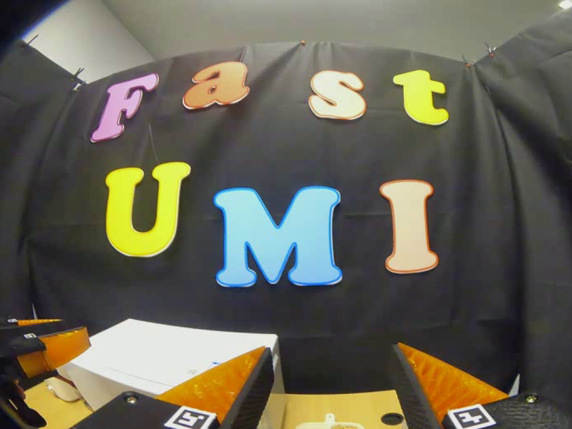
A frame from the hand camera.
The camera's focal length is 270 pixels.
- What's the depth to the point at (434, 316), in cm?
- ~82 cm.
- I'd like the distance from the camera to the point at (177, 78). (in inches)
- ~40 in.
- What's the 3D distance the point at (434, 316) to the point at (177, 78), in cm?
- ~155 cm.
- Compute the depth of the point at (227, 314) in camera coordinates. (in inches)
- ~35 in.
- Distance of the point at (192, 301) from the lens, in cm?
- ~88 cm.
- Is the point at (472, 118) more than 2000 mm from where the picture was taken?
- No.
